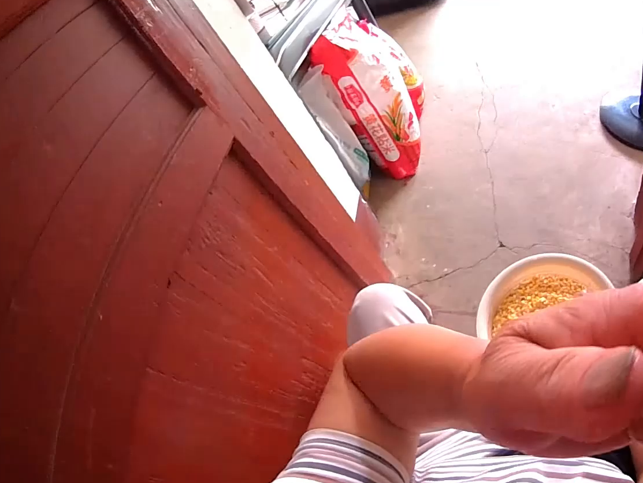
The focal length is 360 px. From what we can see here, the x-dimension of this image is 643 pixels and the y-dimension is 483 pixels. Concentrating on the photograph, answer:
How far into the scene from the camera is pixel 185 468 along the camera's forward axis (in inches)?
14.37

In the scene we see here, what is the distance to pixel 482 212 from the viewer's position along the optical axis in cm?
110.8

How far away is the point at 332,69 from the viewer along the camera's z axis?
1.02 metres

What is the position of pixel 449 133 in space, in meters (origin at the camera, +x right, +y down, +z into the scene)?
(0.516, -0.445, 1.343)

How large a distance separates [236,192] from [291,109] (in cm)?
40.3

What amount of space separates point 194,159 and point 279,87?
1.463 feet

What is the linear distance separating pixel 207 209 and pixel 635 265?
1.04 m

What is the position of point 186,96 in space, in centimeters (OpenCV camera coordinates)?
(-19.1, -19.5, 43.4)

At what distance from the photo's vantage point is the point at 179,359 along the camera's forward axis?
0.40 metres

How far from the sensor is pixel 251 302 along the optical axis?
527 mm

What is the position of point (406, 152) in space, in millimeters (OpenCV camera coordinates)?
(310, -333, 1265)

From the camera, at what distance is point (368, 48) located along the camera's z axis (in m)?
1.09

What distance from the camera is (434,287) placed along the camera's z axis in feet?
3.63

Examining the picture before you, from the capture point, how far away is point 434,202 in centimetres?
123.4

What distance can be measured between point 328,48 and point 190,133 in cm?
70.7

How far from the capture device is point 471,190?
1178 mm
